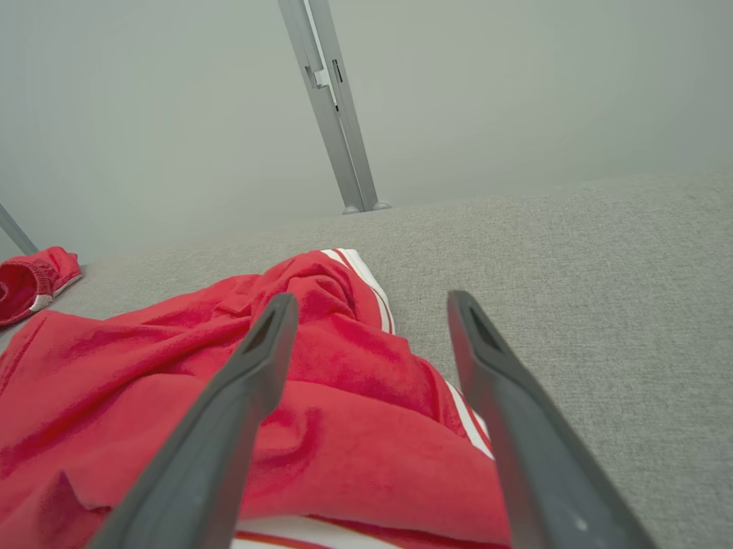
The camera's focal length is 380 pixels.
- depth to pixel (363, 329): 8 inches
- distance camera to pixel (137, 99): 29 inches
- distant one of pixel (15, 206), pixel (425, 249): pixel (15, 206)
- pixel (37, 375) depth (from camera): 11 inches
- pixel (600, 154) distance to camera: 24 inches
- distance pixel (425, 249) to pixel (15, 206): 48 inches
